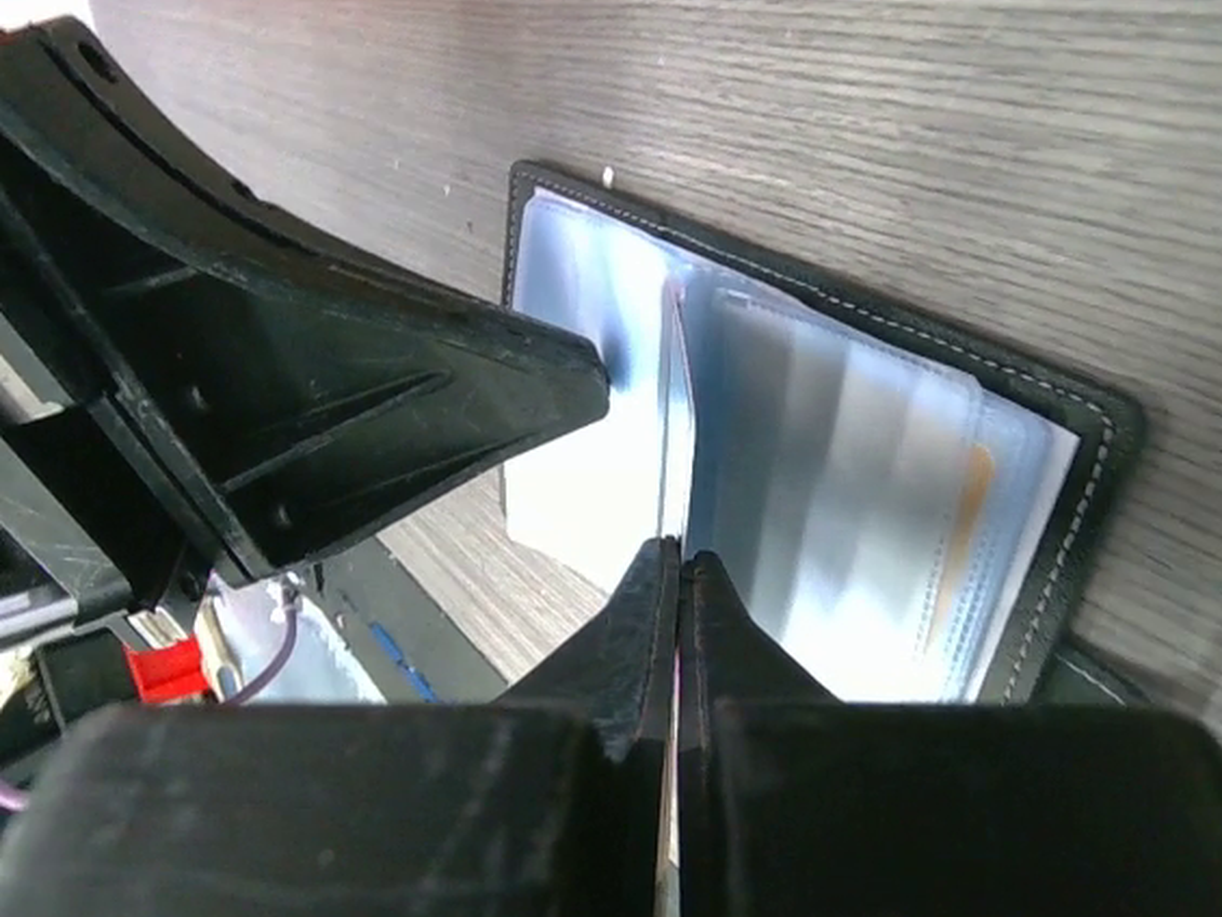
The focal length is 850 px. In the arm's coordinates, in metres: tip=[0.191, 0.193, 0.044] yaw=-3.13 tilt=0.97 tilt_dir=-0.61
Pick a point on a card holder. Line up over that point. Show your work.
Card holder: pixel (1045, 444)
Going straight down, the gripper lands at: (785, 521)
Error right in the image ~ 0.048 m
Error up in the image ~ 0.029 m
Image right, in the arm's axes = (cos(yaw), sin(yaw)) = (cos(-3.13), sin(-3.13)) = (-1.000, -0.012)
Image up, in the arm's axes = (-sin(yaw), cos(yaw)) = (0.012, -1.000)
Move = error right * image right + error up * image up = 0.048 * (-1.000, -0.012) + 0.029 * (0.012, -1.000) = (-0.048, -0.030) m
Goal = tip + move = (0.191, 0.193) + (-0.048, -0.030) = (0.143, 0.163) m
Length of the move = sqrt((-0.048)**2 + (-0.030)**2) = 0.057 m
Lined up already (within 0.02 m)? 0.057 >= 0.02, so no
